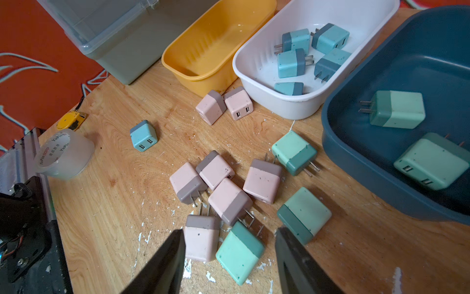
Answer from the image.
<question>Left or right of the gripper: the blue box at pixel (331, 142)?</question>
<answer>Right</answer>
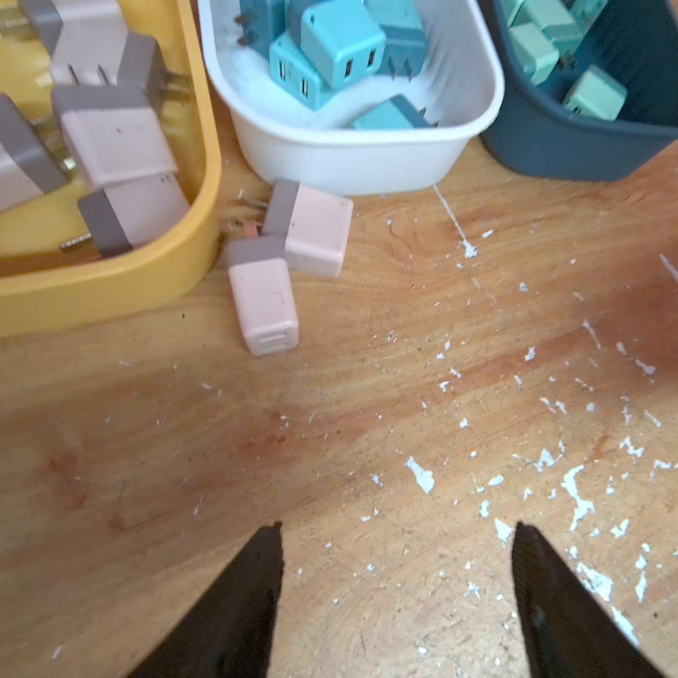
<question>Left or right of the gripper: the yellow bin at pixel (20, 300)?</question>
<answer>Left</answer>
